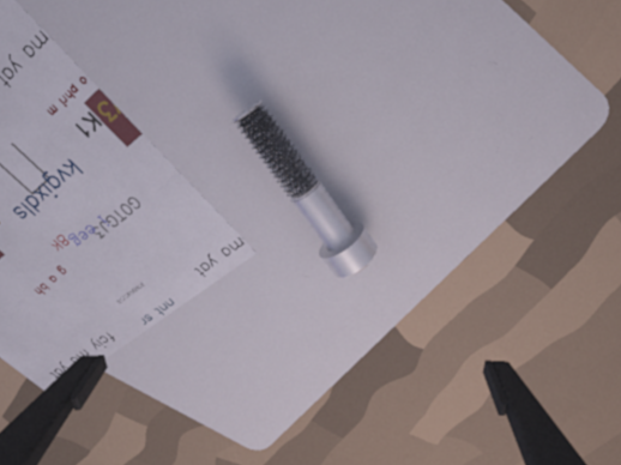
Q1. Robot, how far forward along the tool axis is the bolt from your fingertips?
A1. roughly 4.9 inches

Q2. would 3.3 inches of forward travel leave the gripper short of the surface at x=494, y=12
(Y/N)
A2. Y

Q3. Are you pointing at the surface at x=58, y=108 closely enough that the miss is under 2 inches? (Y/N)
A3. N

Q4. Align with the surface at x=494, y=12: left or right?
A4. right

